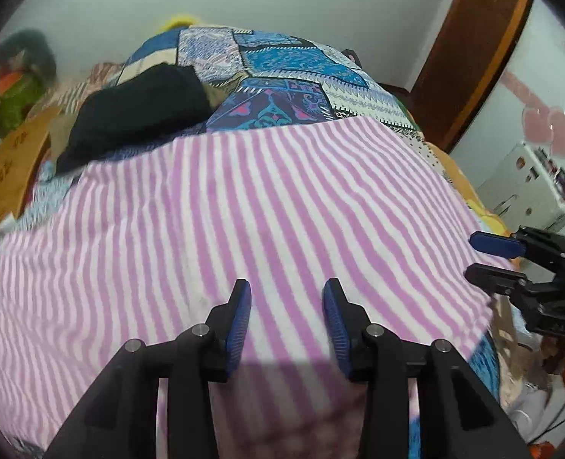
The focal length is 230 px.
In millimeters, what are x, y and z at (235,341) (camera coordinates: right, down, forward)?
(-18, 42, 79)

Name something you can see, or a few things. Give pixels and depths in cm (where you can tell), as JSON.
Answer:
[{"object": "pink-and-white striped pants", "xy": [249, 219], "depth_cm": 15.8}, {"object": "wooden board", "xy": [13, 162]}]

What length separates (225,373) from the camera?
0.200 feet

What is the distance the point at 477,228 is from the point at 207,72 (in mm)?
580

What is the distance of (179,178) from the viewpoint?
0.186 m

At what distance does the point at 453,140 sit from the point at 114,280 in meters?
1.600

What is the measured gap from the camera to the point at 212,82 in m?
0.426

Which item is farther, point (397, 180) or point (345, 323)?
point (397, 180)

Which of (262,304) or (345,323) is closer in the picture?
(345,323)

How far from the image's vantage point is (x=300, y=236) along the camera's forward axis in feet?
0.494

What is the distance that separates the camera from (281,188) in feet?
0.578

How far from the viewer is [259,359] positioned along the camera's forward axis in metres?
0.102

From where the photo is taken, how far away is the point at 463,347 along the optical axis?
99mm

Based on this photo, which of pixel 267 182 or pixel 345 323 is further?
pixel 267 182

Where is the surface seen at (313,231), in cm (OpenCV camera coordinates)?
(2.1, 0.2, 15.2)

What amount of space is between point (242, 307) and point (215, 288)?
3.6 cm

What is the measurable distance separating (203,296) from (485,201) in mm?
1150

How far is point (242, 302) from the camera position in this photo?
0.101 m
